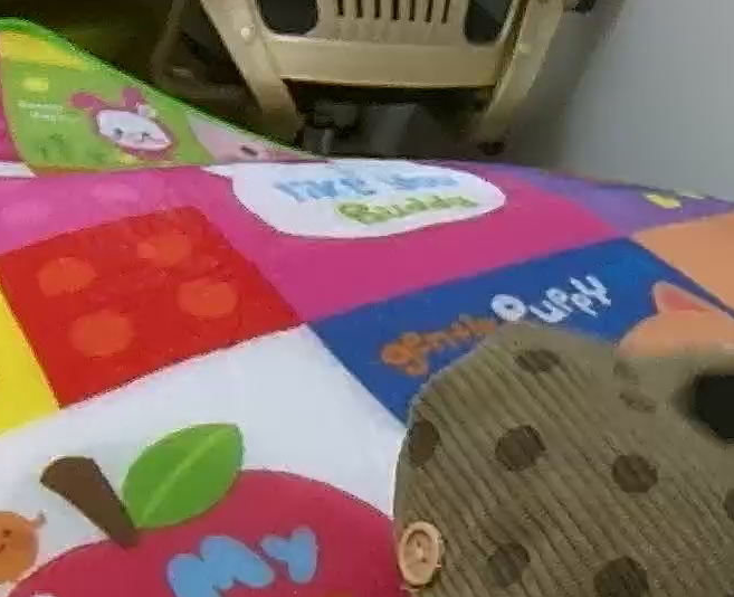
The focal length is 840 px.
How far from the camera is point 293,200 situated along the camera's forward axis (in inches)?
15.01

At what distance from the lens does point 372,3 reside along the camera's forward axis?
36.50 inches

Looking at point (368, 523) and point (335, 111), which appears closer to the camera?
point (368, 523)

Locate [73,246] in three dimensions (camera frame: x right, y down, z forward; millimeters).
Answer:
(-120, -24, 328)

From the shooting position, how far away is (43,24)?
128.8 centimetres

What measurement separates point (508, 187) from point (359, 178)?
8.5 centimetres

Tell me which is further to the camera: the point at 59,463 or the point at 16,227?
the point at 16,227

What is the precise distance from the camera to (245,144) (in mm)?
792

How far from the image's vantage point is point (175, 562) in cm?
21.1

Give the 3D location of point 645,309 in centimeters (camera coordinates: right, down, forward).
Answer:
(12.2, 0.3, 35.4)

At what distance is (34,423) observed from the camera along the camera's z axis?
24.8 cm

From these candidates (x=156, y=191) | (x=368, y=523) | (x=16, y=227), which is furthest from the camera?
(x=156, y=191)

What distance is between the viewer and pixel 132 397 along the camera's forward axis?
0.264m

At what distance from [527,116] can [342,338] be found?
998 millimetres

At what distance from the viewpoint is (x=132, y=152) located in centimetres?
69.1

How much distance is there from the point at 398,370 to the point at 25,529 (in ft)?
0.455

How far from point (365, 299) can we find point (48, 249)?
132mm

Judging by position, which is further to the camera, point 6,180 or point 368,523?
point 6,180

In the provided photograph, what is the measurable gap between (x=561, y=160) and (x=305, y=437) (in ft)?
3.232

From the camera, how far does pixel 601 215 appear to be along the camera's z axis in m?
0.431

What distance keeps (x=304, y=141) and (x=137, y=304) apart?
679mm

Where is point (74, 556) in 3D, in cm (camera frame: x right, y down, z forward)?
(-8.1, 6.6, 20.8)

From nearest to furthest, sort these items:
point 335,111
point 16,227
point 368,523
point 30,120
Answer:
point 368,523, point 16,227, point 30,120, point 335,111
